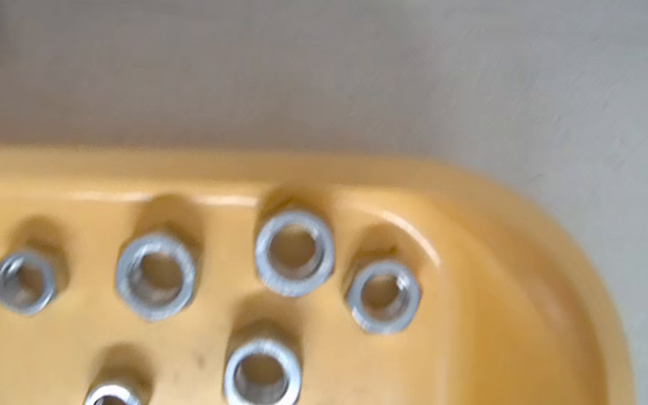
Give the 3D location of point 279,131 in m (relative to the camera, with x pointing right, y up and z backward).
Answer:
(-0.015, 0.022, -0.162)

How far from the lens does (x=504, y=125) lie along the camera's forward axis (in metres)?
0.168

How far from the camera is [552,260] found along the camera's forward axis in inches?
4.16

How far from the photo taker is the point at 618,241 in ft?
0.581

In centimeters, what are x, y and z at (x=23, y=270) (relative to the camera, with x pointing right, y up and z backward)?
(-9.7, -2.0, -15.7)

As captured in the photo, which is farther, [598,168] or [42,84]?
[598,168]

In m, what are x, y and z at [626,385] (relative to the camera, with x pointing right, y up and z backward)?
(0.059, -0.034, -0.109)

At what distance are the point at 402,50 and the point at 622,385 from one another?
101 mm

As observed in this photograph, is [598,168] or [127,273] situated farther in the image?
[598,168]

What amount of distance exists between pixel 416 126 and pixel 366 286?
0.165 ft

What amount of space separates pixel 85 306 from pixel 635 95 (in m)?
0.188

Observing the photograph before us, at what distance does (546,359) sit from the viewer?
0.431 feet

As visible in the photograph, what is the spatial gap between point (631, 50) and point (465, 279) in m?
0.085

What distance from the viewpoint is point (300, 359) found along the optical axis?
0.162 metres

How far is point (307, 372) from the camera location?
172 mm

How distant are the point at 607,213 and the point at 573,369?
0.074 metres

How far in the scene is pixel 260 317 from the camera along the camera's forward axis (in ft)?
0.550

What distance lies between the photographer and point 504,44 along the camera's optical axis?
0.164 m

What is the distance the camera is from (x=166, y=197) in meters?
0.158

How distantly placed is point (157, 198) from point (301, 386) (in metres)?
0.075
